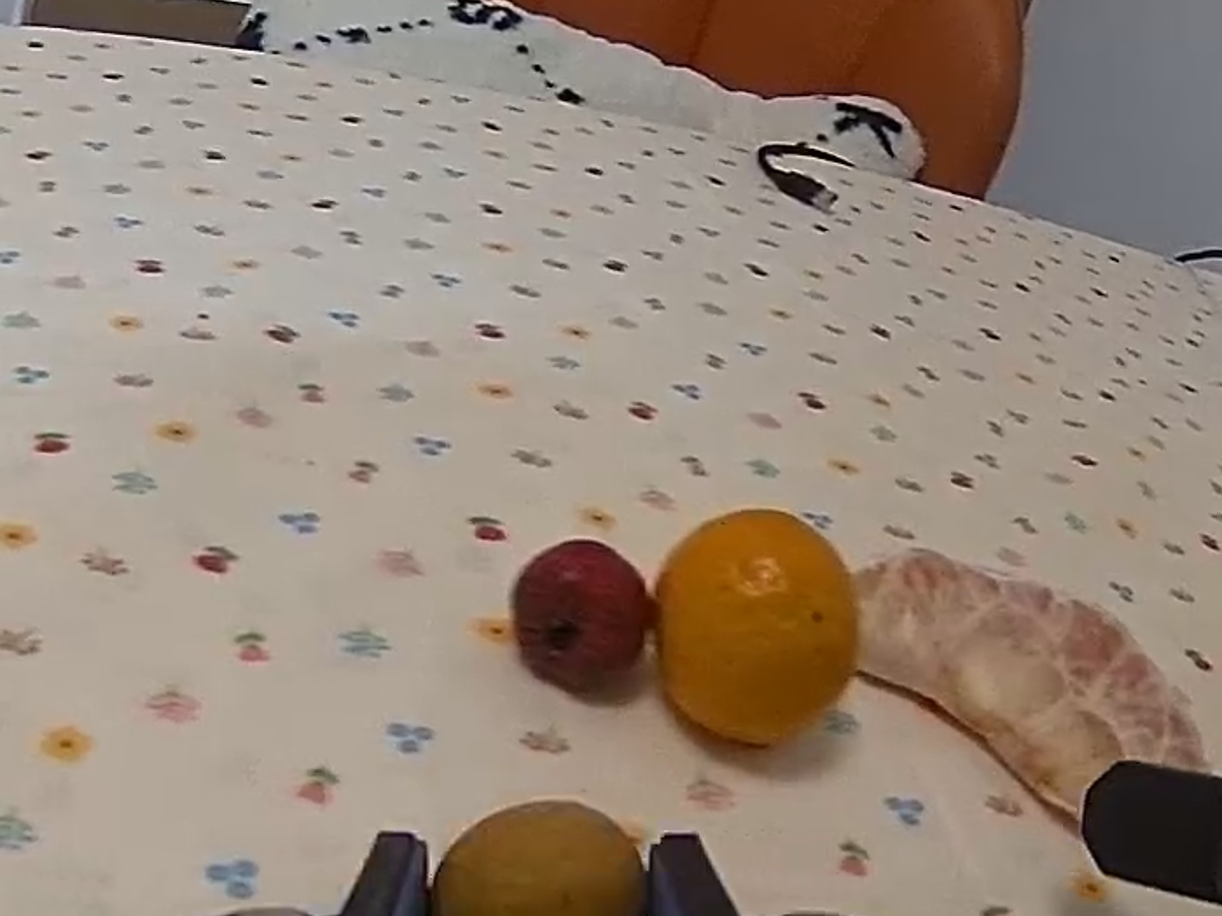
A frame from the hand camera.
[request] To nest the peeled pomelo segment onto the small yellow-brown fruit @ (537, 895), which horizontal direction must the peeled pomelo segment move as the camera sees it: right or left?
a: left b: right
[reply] a: left
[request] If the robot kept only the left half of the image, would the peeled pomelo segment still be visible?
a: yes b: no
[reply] b: no
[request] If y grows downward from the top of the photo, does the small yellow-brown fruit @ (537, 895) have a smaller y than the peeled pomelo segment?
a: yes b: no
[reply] b: no
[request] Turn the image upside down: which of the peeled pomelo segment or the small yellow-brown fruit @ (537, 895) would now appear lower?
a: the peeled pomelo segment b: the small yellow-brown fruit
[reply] a: the peeled pomelo segment
